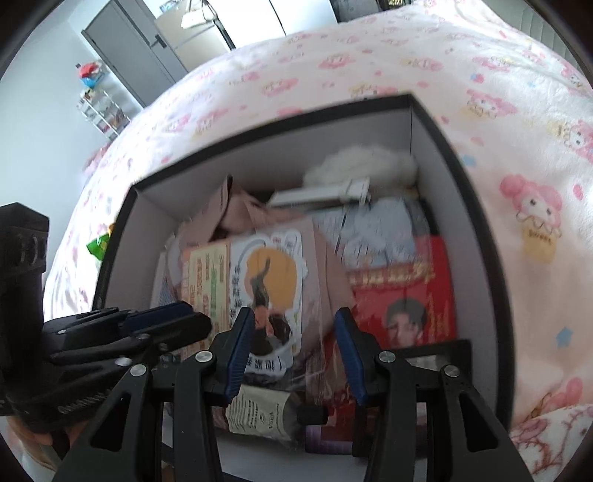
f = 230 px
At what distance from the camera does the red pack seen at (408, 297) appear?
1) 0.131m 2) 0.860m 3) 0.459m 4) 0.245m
1
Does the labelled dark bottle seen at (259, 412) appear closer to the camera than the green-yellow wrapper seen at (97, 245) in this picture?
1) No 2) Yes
2
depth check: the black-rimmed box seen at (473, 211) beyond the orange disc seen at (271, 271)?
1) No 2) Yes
1
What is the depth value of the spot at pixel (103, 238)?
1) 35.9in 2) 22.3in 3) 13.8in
3
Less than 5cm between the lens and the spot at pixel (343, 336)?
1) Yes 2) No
2
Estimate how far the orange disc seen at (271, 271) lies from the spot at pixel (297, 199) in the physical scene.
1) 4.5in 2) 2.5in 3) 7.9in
2
